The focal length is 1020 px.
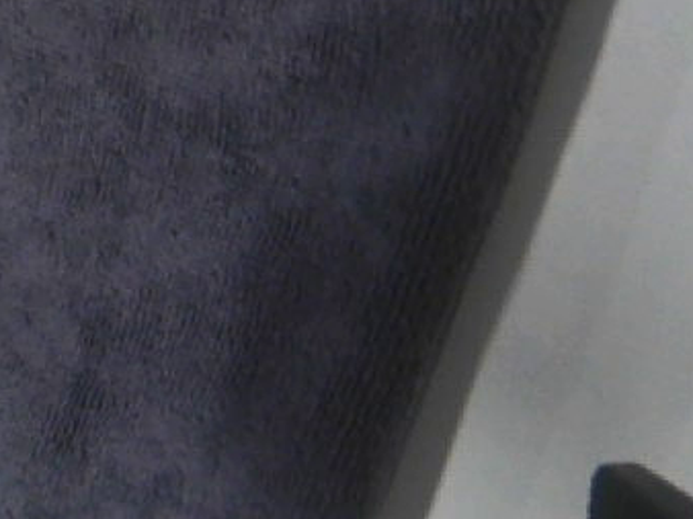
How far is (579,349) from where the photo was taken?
183 mm

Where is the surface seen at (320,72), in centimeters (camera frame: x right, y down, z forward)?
(-0.4, -2.9, 16.0)

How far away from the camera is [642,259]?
7.02 inches

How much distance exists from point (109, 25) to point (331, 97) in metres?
0.044

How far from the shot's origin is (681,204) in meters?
0.175

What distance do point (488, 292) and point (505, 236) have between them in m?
0.010

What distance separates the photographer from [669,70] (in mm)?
172

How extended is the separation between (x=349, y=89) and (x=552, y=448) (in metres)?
0.075

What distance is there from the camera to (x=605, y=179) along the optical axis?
0.581 ft

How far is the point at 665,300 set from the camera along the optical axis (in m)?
0.178

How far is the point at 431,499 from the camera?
0.192 m

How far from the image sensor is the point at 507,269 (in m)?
0.184

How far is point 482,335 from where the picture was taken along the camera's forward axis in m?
0.188

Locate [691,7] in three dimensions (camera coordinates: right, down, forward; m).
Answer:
(0.054, -0.040, 0.169)

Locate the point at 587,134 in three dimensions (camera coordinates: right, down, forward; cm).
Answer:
(4.0, -2.1, 17.6)
